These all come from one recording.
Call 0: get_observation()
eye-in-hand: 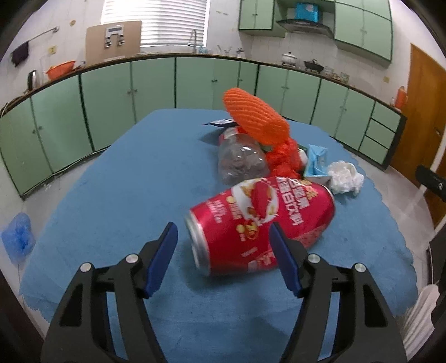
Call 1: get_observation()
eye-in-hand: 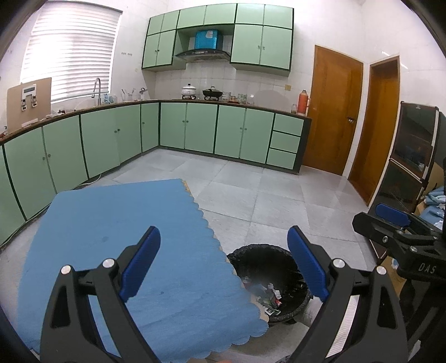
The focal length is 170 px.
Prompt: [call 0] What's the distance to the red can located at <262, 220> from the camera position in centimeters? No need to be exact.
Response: 14 cm

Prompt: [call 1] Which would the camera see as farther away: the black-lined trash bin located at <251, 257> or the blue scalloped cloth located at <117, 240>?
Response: The black-lined trash bin

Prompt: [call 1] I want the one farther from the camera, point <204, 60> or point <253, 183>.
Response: Point <204, 60>

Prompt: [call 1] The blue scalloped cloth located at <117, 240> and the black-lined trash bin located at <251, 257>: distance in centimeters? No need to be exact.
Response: 51 cm

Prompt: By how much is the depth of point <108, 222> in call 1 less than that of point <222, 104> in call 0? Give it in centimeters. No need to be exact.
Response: 154 cm

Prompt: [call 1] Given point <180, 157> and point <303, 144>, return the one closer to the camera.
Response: Point <303, 144>

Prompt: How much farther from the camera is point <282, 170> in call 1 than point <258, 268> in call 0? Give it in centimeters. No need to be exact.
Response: 205 cm

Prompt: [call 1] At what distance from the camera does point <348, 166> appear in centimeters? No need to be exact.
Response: 230 cm

